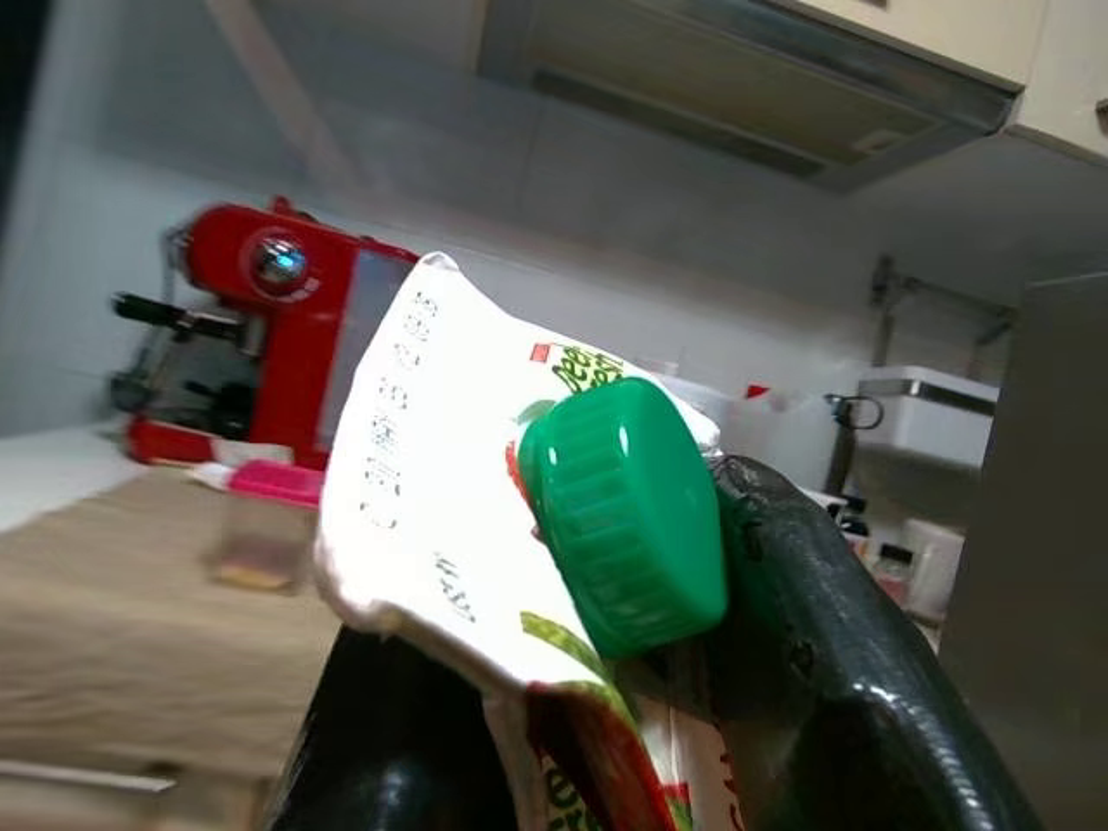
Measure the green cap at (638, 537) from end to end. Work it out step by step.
Actual size ≈ 2.6 cm
Edges: (583, 393), (677, 637)
Size in pixels = √((677 − 583)² + (637 − 393)²) = 261 px
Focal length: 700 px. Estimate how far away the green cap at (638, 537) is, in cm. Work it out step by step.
Distance from the camera = focal length × actual size / size in pixels = 700 × 2.6 / 261 = 7.0 cm
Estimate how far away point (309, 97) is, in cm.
91.2
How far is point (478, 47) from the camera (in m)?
0.873
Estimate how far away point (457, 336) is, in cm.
8.8
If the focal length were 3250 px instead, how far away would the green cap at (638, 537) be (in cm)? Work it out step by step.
Distance from the camera = focal length × actual size / size in pixels = 3250 × 2.6 / 261 = 32.4 cm
